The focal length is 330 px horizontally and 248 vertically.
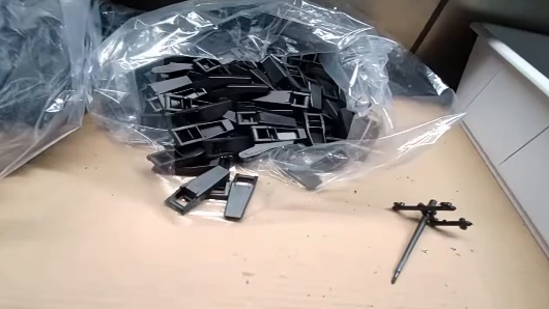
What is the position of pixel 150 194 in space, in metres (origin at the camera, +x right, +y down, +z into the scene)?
(-0.094, 0.042, 0.253)

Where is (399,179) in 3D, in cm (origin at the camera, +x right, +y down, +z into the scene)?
(12.3, 3.4, 31.5)

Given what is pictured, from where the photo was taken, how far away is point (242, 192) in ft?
0.850

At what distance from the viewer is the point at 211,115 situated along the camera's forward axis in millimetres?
308

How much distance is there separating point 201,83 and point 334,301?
269 mm

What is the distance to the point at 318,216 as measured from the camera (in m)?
0.261

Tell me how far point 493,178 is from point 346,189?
0.177 meters

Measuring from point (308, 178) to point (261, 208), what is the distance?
57mm

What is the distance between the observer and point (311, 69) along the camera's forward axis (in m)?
0.391

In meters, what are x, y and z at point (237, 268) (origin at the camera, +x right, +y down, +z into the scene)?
(-0.025, 0.102, 0.212)

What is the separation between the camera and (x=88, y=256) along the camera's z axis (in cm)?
20.4

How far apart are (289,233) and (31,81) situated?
20.6 cm

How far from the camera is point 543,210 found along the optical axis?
27.3 centimetres

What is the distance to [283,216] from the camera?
256mm

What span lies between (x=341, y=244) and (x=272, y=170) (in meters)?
0.103

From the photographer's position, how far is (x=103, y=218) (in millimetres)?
230

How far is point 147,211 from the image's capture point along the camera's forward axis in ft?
0.787
